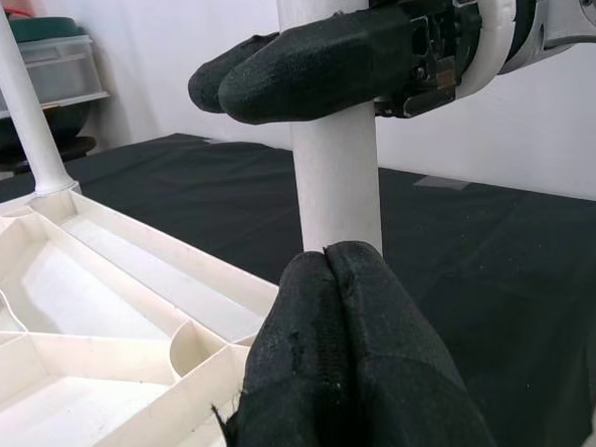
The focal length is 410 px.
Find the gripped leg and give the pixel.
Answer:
[336,173]

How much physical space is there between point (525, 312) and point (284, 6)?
25.6 cm

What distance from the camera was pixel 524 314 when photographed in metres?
0.28

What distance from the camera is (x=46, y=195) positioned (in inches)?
19.63

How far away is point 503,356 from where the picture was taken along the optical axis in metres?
0.25

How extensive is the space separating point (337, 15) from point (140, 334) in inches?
8.81

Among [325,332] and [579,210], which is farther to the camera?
[579,210]

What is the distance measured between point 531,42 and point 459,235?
24.9 centimetres

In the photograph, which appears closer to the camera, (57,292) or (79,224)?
(57,292)

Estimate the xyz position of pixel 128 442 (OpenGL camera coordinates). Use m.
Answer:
(-0.070, -0.091, -0.173)

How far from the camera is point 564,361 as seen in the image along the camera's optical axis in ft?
0.81

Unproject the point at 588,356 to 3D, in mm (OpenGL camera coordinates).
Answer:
(177, -81, -251)

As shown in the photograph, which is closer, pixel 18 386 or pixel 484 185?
pixel 18 386

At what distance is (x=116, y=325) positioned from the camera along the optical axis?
27.9 cm

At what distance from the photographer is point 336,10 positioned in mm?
138

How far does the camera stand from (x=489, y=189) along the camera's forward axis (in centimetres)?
48.6

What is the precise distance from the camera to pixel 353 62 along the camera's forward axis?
0.412 ft

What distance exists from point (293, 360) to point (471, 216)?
414mm
